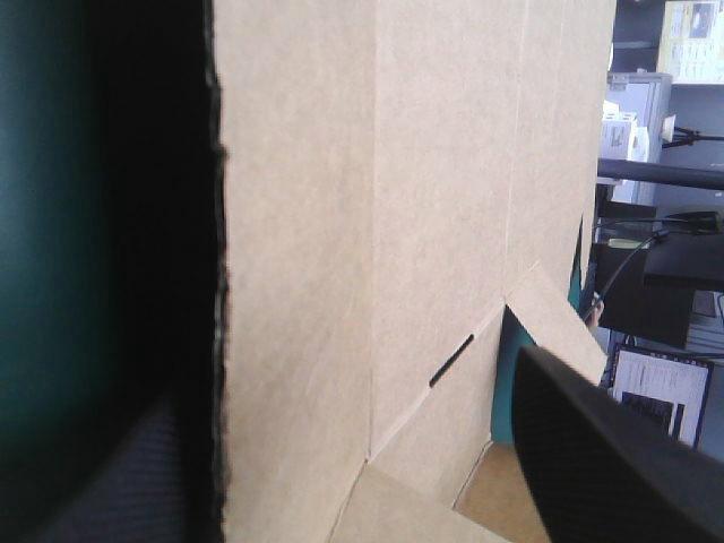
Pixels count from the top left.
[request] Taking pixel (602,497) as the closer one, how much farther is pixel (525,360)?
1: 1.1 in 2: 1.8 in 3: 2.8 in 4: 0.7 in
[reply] 1
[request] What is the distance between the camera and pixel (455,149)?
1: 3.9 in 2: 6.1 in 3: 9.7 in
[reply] 3
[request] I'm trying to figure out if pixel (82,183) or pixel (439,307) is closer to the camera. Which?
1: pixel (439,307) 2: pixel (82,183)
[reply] 2
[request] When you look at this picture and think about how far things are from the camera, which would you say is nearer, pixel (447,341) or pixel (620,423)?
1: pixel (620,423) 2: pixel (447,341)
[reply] 1
